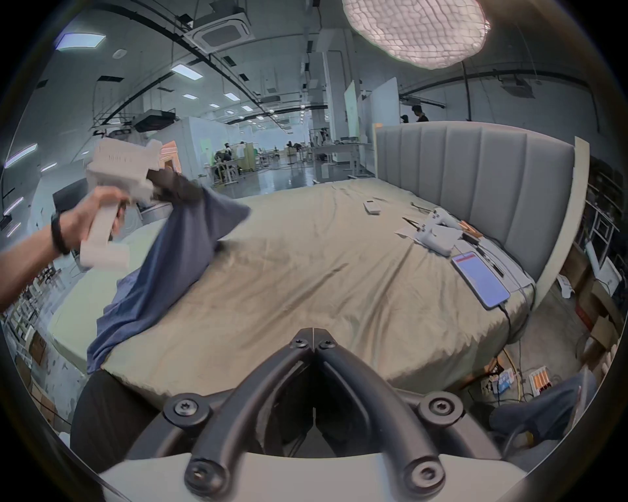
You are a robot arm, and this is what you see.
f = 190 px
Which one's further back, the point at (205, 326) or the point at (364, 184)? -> the point at (364, 184)
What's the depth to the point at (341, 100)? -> 453.7 centimetres
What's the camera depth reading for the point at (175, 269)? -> 33.5 centimetres
